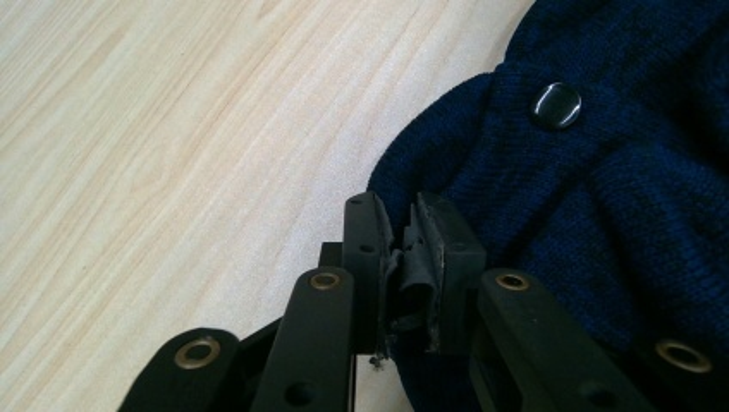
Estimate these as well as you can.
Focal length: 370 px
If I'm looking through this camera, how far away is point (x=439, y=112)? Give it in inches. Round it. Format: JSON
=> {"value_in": 4}
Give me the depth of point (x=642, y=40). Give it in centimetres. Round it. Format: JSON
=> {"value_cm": 10}
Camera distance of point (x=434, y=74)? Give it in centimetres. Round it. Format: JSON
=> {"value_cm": 13}
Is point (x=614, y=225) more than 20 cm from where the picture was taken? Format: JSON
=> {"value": false}
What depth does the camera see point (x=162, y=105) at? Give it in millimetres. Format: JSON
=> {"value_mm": 154}
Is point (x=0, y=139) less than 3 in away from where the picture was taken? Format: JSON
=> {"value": false}
